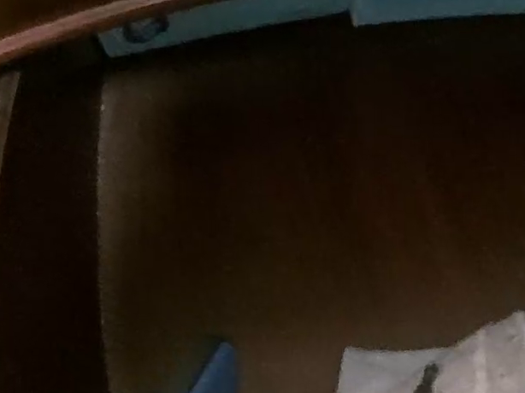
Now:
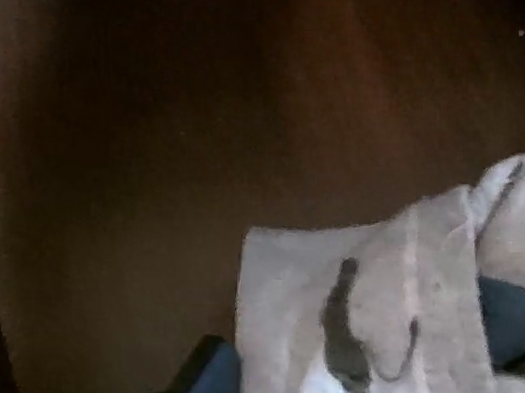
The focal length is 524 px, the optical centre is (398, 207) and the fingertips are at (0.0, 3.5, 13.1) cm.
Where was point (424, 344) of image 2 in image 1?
out of view
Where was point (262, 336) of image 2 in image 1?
out of view
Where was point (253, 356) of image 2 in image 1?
out of view
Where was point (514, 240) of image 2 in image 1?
out of view
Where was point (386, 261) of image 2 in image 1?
[461, 362]
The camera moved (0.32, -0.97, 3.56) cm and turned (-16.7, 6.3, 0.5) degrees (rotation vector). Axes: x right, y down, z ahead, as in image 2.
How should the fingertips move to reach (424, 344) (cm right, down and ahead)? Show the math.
Match in image 1: out of view, so can't triangulate
Estimated depth ≈ 9.9 cm
Right of the camera = (x - centre x) × depth / focal length = (424 - 398) × 9.9 / 524 = 0.5 cm
Down from the camera = (y - centre y) × depth / focal length = (344 - 207) × 9.9 / 524 = 2.6 cm
Offset = (right, down, depth) - fingertips = (0.5, 2.6, 9.9) - (0.0, 3.5, 13.1) = (0.5, -0.9, -3.2) cm
Between the fingers? maybe
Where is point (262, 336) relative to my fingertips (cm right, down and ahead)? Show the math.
Match in image 1: out of view, so can't triangulate
Estimated depth ≈ 11.7 cm
Right of the camera ≈ -3.2 cm
Down from the camera ≈ 3.0 cm
Offset = (right, down, depth) - fingertips = (-3.2, 3.0, 11.7) - (0.0, 3.5, 13.1) = (-3.2, -0.5, -1.4) cm
Between the fingers? maybe
